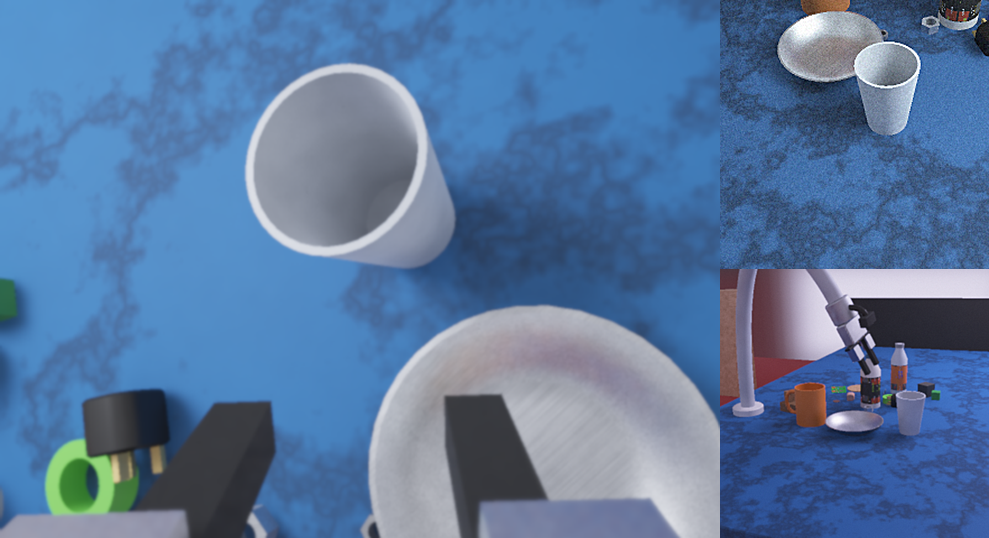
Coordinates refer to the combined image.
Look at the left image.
How far does the roll of tape sit to either side of the jaws? Left by 19.3 centimeters.
Find the depth of the charger. Around 29.5 centimeters.
What's the along-axis gap between the gripper tips and the roll of tape? Around 18.8 centimeters.
Euclidean distance, fingertips → the cup? Around 17.7 centimeters.
To grab the charger, do I steer left or right? Left.
